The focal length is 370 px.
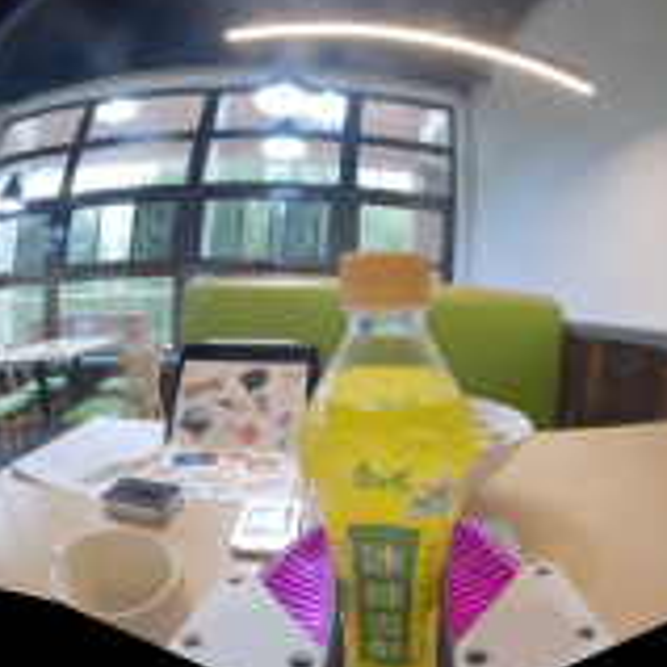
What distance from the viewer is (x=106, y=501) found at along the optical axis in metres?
0.303

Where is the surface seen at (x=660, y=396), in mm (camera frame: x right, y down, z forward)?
(843, 139, 656)

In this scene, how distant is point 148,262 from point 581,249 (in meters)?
3.184

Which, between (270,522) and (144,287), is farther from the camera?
(144,287)

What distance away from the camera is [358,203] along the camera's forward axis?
3.157 metres

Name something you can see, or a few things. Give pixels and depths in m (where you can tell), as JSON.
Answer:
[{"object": "white bowl", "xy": [492, 425], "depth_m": 0.406}, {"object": "wooden table", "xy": [652, 505], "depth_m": 0.278}, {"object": "paper cup", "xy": [115, 576], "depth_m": 0.162}, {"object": "plastic bottle", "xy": [383, 476]}]

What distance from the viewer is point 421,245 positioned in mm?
3270

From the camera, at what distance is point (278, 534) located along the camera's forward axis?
0.299 m

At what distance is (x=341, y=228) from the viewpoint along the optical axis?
3156 millimetres

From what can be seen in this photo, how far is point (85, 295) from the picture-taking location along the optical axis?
2.805 m

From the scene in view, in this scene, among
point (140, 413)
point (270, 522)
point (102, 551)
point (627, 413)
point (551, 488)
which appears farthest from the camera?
point (140, 413)

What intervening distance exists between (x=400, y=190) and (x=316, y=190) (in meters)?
0.766

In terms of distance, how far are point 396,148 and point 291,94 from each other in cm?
175.8

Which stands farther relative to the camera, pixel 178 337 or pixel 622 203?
pixel 178 337

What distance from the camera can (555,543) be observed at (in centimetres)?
25.7

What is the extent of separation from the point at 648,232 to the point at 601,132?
597 mm

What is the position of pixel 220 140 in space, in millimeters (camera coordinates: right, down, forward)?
(-1101, -1795, 2928)

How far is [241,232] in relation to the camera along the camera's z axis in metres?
3.092
